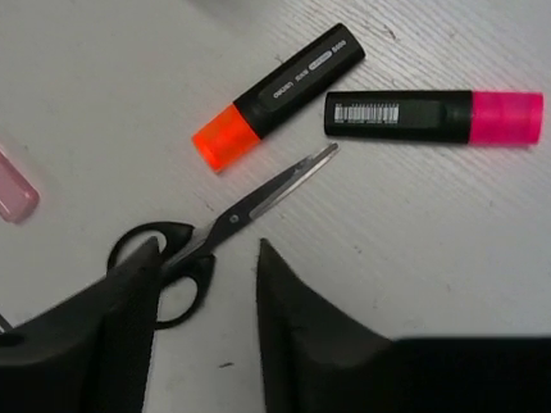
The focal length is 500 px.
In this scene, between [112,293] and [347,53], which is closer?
[112,293]

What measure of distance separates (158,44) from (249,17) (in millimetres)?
58

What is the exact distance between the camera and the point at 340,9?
11.02 inches

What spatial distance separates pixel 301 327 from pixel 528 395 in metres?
0.053

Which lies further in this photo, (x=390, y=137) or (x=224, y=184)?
(x=224, y=184)

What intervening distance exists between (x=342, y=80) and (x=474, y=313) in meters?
0.143

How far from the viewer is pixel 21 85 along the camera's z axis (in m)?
0.318

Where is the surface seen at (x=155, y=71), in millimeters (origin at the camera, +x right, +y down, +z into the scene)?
(-74, -83, 301)

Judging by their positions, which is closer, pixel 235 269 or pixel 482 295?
pixel 482 295

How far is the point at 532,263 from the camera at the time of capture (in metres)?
0.269

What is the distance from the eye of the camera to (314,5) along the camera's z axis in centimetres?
28.2

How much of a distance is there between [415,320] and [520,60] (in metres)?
0.145

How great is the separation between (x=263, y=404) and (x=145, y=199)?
0.464 feet

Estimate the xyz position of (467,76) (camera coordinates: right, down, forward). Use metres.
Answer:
(0.100, -0.068, 0.270)

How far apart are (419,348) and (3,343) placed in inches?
2.46

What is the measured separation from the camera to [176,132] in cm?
30.0

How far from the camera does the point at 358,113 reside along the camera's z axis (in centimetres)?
26.8

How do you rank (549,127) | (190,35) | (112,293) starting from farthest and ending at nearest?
(190,35)
(549,127)
(112,293)

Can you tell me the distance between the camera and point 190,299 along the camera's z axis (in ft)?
0.991

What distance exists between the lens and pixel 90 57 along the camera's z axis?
308mm

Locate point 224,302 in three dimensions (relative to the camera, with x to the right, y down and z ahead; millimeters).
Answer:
(-31, 57, 300)

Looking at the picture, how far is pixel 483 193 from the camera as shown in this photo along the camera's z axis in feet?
0.891

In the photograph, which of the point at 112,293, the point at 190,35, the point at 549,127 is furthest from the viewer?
the point at 190,35
